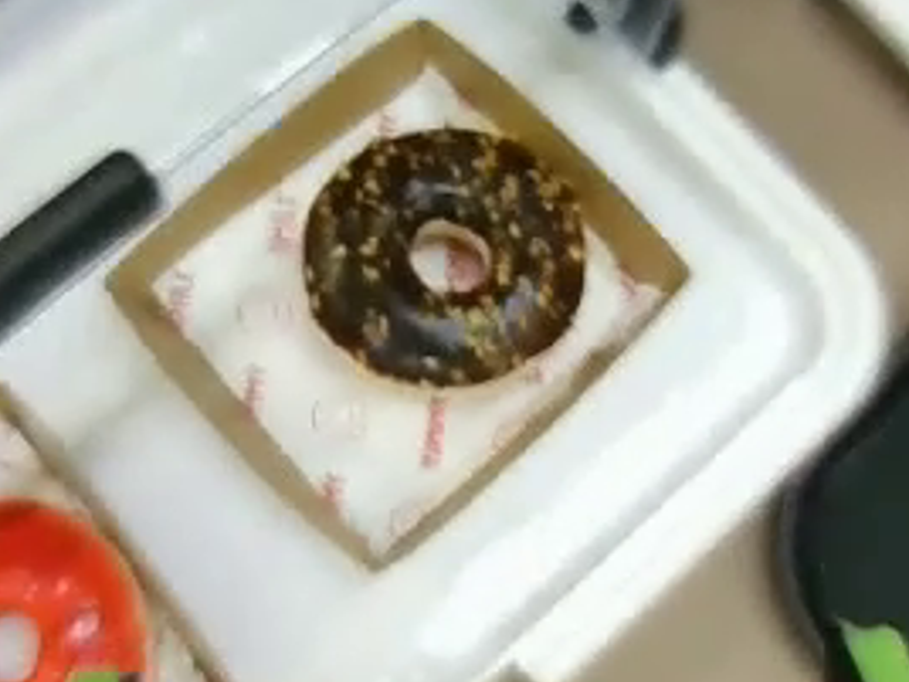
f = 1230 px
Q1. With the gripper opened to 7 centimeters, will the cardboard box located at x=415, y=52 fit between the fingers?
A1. no

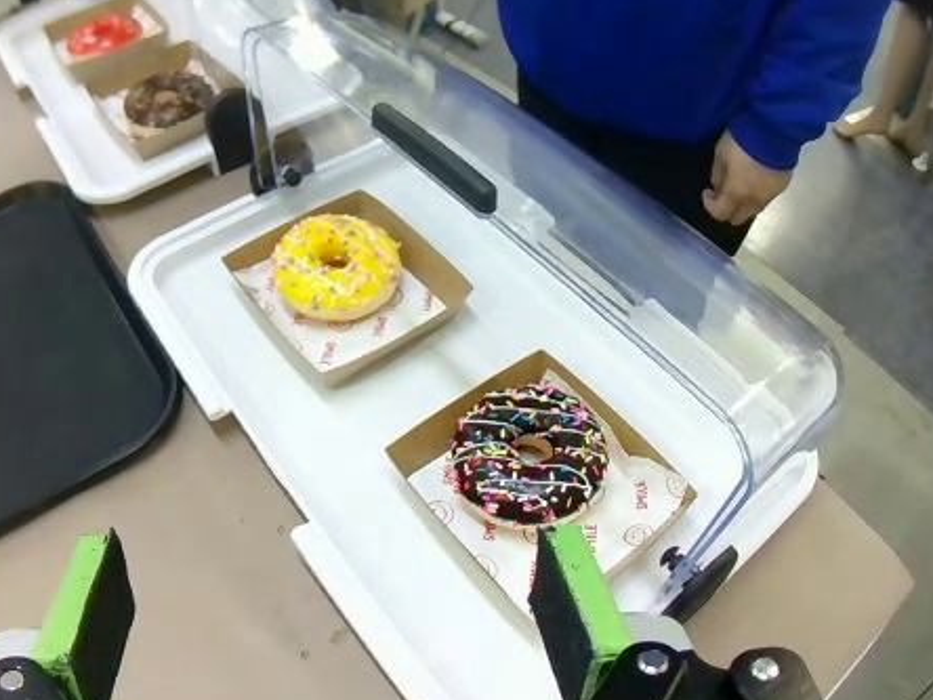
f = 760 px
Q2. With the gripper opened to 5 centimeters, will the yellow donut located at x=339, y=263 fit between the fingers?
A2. no

